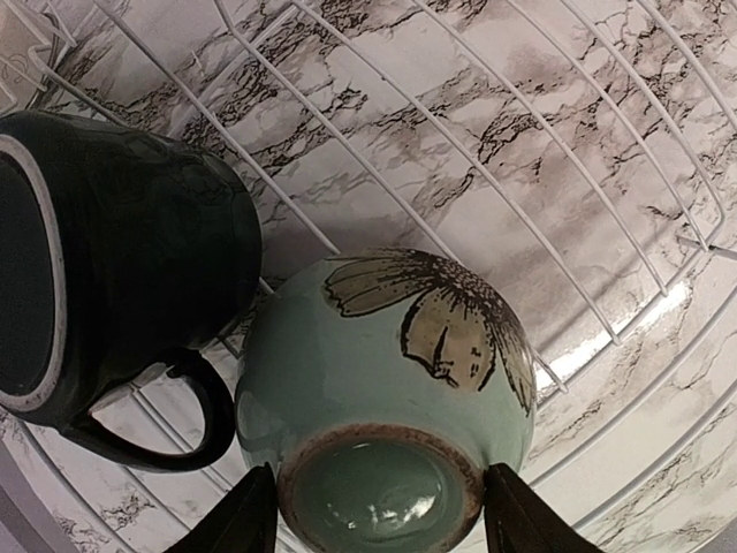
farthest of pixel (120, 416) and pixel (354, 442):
pixel (120, 416)
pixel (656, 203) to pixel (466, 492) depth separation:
68 millimeters
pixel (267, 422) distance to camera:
88 millimeters
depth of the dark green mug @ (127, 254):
79 millimeters
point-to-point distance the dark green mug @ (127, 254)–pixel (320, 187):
98 millimeters
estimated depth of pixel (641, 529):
172 millimeters
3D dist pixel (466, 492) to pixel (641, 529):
206 millimeters
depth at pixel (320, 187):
163 millimeters
